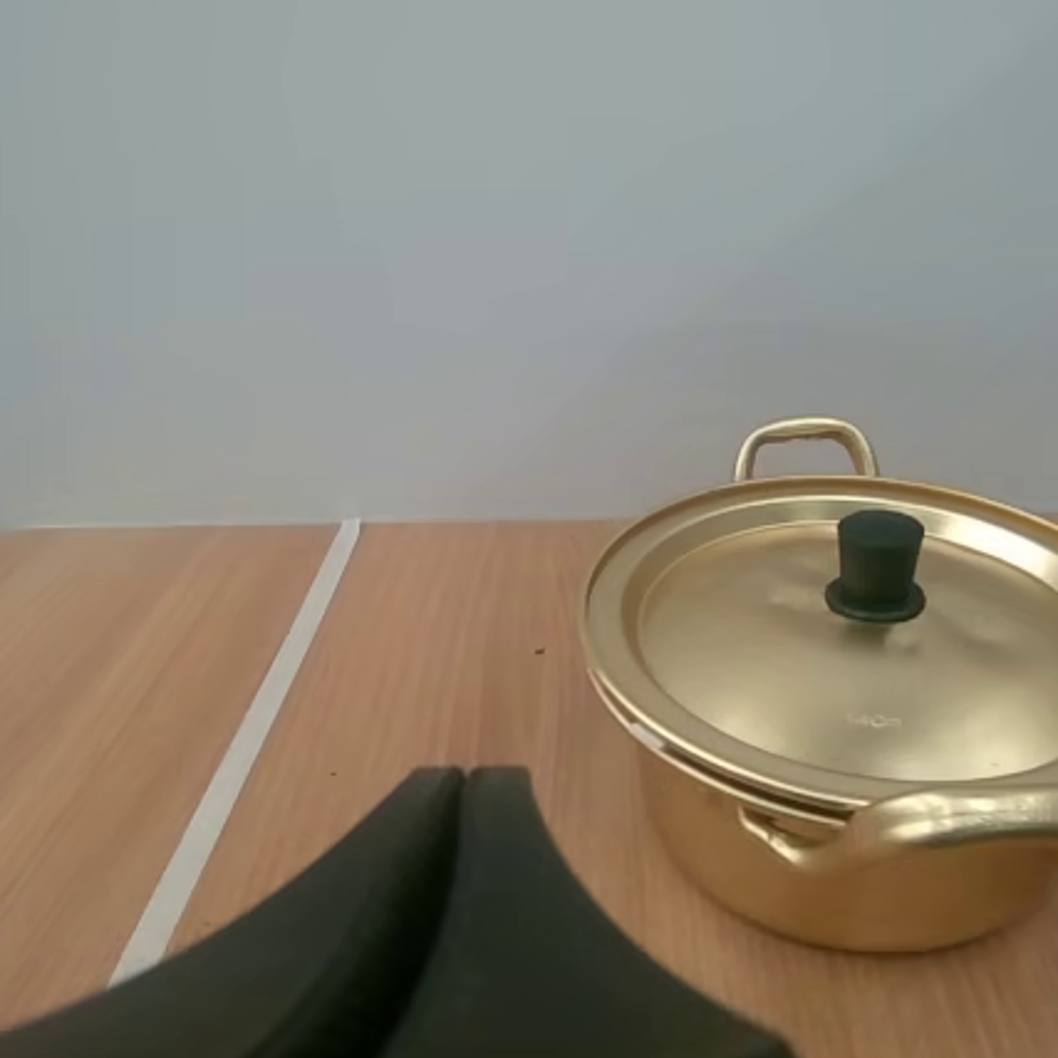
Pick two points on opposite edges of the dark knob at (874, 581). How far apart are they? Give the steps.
Physical span ~ 3.1 cm
Endpoints: (874, 511), (874, 620)
Apparent span = 620 - 511 = 109 px
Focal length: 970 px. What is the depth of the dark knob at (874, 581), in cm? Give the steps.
Distance from the camera = focal length * physical span / apparent span = 970 * 3.1 / 109 = 27.6 cm
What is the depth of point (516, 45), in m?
0.382
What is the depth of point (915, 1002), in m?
0.253
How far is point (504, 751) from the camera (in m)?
0.346
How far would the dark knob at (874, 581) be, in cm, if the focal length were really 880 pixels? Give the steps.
Distance from the camera = focal length * physical span / apparent span = 880 * 3.1 / 109 = 25.0 cm
